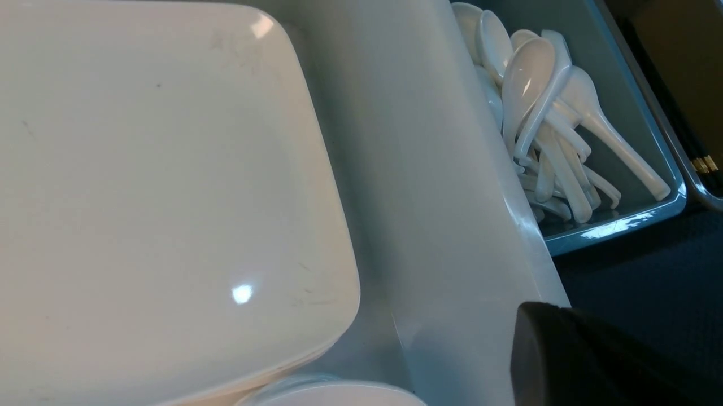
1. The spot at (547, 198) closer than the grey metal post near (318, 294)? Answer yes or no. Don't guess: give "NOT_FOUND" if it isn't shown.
NOT_FOUND
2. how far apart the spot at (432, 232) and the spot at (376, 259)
7.7 cm
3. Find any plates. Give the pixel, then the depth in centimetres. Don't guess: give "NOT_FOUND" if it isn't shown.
(159, 185), 30.3 cm
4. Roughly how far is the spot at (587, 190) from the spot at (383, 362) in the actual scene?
24.3 cm
